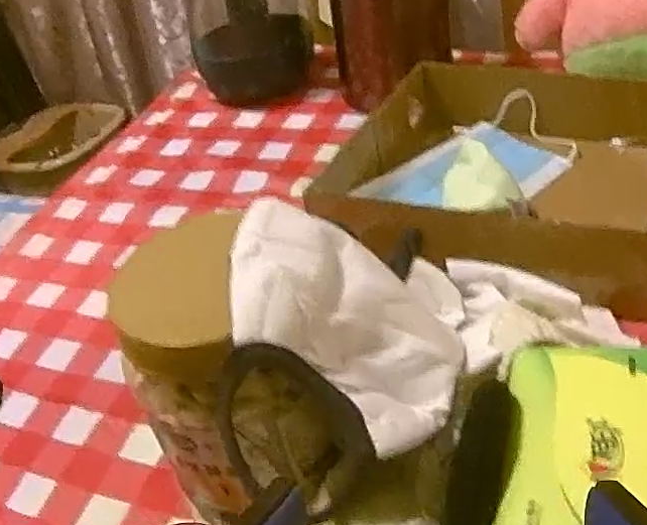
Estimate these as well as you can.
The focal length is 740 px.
Pixel 392,354 appears at a camera distance of 0.304 m.
Pixel 82,145 and pixel 559,494 sit about 1.978 m from each other.
The scene depth at pixel 590,85 is 0.568 m.
